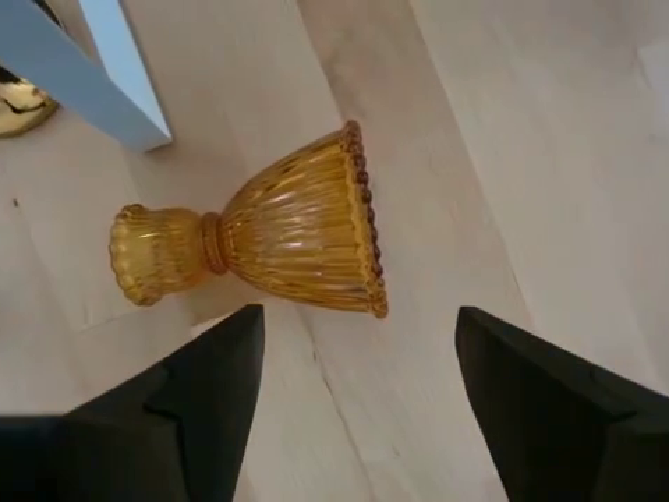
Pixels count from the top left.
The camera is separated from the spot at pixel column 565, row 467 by 6.8 centimeters.
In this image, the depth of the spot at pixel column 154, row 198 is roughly 18.5 centimeters.
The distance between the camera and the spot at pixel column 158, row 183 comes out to 18.5 centimeters.
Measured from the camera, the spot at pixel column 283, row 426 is 18.9 centimeters away.
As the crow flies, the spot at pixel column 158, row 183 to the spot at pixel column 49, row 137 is 4.8 centimeters.
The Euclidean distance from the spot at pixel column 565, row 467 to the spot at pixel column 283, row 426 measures 13.9 centimeters.
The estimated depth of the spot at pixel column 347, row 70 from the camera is 19.6 centimeters.
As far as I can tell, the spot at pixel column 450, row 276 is 19.8 centimeters from the camera.
